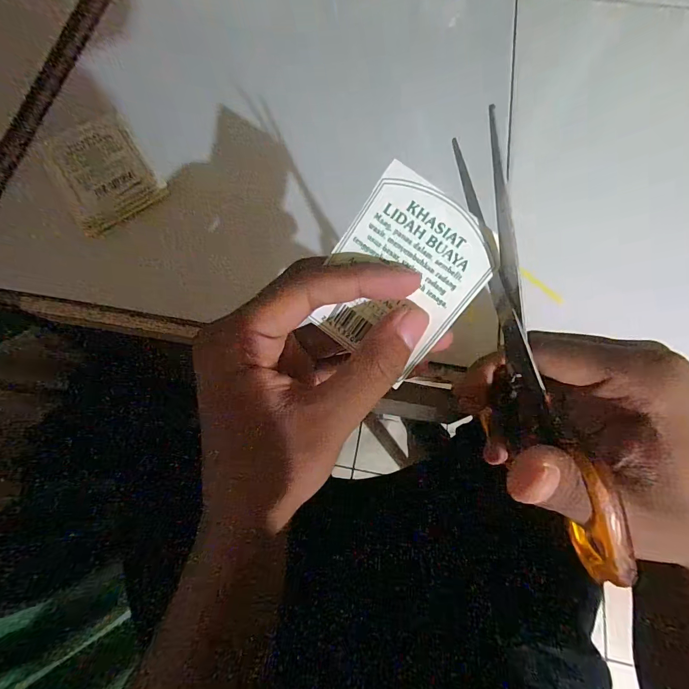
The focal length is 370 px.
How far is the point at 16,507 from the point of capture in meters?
0.332

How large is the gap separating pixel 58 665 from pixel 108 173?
0.513 metres

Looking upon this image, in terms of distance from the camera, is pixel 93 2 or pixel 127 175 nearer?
pixel 127 175

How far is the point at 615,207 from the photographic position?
0.482 meters

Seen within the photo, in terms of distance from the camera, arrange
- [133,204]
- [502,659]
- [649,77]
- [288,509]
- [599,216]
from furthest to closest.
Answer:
[599,216], [649,77], [502,659], [133,204], [288,509]

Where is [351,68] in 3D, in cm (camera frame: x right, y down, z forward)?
(0.9, -36.2, 48.7)

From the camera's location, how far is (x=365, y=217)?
0.145m

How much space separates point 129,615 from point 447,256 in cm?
60.5

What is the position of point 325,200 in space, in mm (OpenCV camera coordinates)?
(-29, -216, 556)

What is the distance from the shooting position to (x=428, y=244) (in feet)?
0.478

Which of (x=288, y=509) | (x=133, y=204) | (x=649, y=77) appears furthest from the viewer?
(x=649, y=77)

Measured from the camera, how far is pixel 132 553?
0.490 metres

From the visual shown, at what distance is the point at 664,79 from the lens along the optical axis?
40.4cm

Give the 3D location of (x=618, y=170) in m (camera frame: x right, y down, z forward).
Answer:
(0.345, -0.219, 0.467)

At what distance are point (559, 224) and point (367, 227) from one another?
50.1 cm

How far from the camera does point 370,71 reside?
1.630 feet

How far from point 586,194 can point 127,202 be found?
0.543 meters

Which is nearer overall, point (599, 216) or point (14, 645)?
point (14, 645)

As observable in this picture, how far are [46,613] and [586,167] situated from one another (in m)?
0.820

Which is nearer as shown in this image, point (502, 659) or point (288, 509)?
point (288, 509)

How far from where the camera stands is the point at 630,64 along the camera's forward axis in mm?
415

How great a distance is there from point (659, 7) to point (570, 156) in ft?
0.489

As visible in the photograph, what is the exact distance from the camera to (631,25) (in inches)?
15.60
